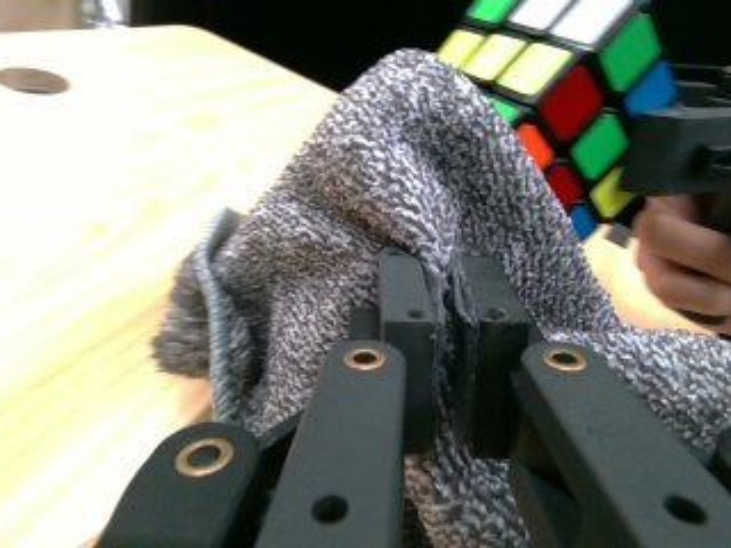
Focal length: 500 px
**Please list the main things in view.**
Cloth, puzzle cube, table, grippers, hand

**From the camera's point of view, which is nearer: point <307, 35> or point <268, 359>?**
Point <268, 359>

**Which is the closer of the two, point <252, 444> or the grey cloth at <391, 206>?**
Point <252, 444>

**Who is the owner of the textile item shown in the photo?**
The photo cannot show that.

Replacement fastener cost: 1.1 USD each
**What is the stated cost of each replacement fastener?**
1.1 USD

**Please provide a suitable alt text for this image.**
A black gripper grasps a grey cloth near a wooden table, with a colourful puzzle cube behind it.

